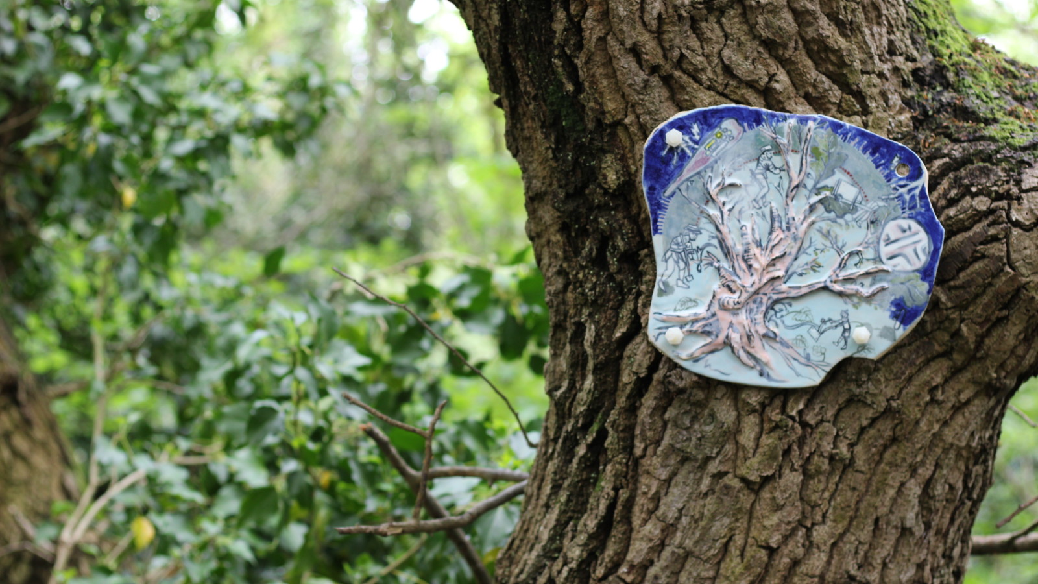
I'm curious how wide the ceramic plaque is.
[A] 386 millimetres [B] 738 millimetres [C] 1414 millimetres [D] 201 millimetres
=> D
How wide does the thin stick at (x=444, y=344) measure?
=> 6 millimetres
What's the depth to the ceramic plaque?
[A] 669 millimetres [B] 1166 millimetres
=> A
